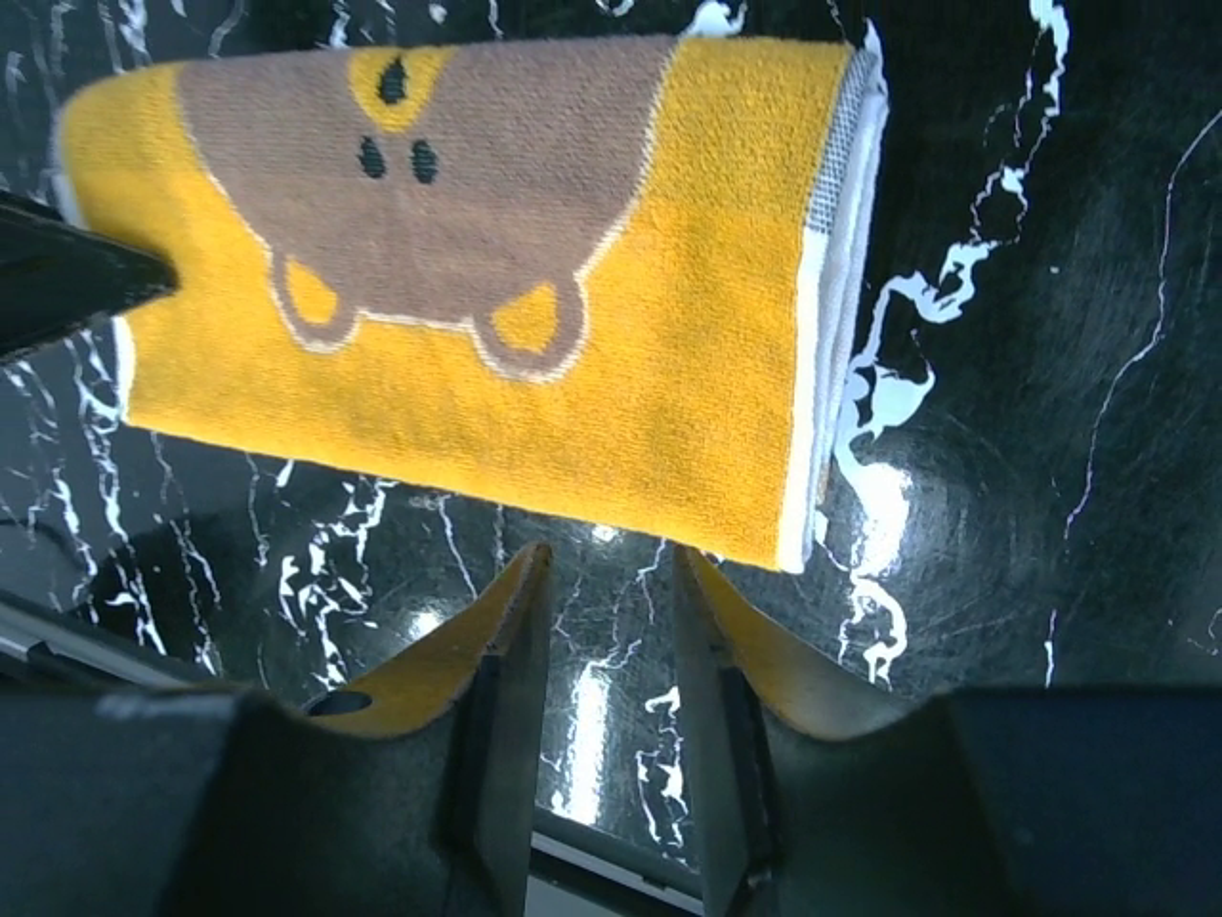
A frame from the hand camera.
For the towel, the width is 5.0 in.
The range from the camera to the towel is 8.3 in.
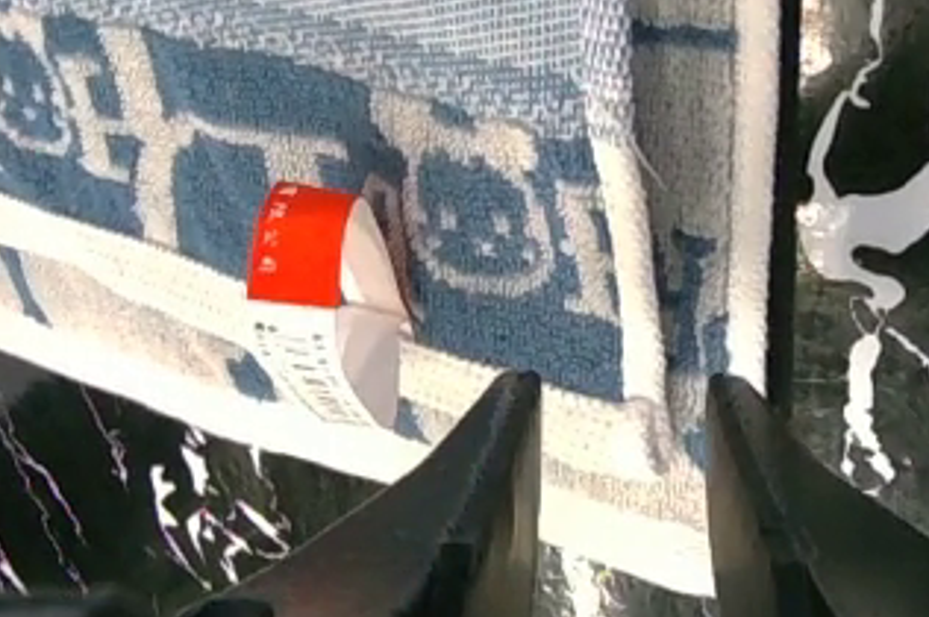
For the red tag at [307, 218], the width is 0.6 in.
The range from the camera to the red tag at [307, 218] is 7.0 in.
